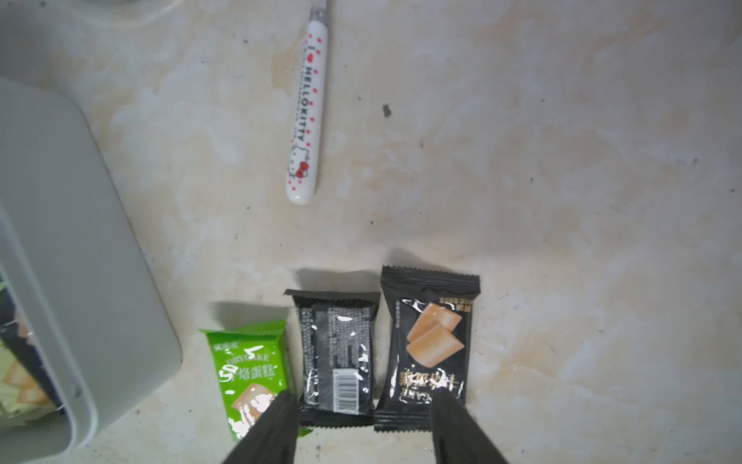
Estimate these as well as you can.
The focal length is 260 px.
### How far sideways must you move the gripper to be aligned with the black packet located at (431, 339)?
1.3 in right.

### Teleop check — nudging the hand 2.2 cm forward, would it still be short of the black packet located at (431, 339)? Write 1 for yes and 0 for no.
1

